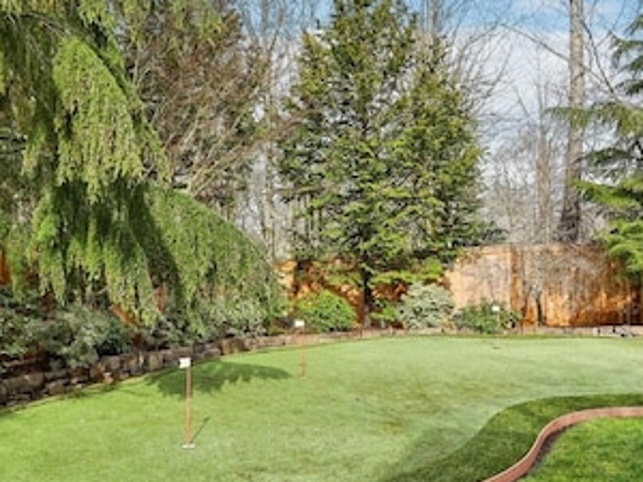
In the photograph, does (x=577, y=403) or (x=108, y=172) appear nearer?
(x=108, y=172)

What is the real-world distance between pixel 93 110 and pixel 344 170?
9.93 meters

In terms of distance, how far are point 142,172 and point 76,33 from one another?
0.86 metres

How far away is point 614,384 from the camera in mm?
6155

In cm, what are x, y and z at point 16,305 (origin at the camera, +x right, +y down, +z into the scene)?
(-319, 68, 642)

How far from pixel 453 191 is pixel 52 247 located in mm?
10374

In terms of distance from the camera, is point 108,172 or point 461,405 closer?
point 108,172

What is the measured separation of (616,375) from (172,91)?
318 inches

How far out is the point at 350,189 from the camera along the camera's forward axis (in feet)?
43.4

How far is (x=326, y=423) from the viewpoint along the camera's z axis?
472 cm

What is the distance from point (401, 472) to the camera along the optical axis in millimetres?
3606

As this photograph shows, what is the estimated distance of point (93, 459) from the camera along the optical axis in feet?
12.9

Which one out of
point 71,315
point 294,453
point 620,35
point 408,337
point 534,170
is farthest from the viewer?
point 534,170

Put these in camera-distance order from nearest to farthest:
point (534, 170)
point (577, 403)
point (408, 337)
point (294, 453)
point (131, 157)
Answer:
1. point (131, 157)
2. point (294, 453)
3. point (577, 403)
4. point (408, 337)
5. point (534, 170)

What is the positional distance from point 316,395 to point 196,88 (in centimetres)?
686

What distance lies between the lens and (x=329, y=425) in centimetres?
466

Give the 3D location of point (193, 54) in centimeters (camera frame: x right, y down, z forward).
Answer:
(-222, -321, 1086)

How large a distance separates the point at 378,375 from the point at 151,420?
2645 mm

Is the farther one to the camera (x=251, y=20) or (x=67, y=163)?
(x=251, y=20)

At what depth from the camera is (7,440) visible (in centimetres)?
435

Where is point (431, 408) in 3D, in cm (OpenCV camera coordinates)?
(92, 141, 514)

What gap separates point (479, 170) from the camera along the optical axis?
1412 centimetres

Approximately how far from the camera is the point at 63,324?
646 cm
